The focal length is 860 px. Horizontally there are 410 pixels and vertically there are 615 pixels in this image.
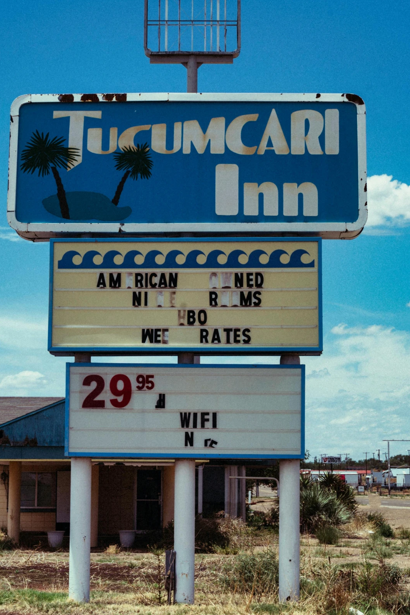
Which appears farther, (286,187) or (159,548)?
(159,548)

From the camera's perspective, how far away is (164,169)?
44.2ft

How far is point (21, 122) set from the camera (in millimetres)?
13676

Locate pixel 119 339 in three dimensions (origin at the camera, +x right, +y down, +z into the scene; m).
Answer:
(-1.31, 0.50, 13.08)

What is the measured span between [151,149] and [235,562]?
7048mm

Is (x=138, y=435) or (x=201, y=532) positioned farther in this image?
(x=201, y=532)

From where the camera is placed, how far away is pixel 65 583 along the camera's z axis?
16.1 meters

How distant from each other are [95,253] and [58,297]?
0.90 metres

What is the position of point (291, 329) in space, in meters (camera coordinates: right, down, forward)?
(1.31, 0.34, 13.01)

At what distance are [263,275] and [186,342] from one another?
1569 millimetres

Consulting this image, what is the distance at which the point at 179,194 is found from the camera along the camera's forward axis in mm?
13431

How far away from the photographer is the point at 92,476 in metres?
26.8

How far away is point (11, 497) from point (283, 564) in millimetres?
13975

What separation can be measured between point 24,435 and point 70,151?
1204 centimetres

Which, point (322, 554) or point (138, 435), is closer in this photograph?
point (138, 435)

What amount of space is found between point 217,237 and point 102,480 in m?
16.7

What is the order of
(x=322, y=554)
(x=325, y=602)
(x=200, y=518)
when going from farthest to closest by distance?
1. (x=200, y=518)
2. (x=322, y=554)
3. (x=325, y=602)

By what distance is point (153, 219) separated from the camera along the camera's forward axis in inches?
528

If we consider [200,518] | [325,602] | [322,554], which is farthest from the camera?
[200,518]

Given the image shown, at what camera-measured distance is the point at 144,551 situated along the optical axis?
77.1ft

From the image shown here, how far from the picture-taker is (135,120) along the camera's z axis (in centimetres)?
1365

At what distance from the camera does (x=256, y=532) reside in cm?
2717

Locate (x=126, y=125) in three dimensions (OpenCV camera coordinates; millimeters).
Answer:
(-1260, -2919, 13653)
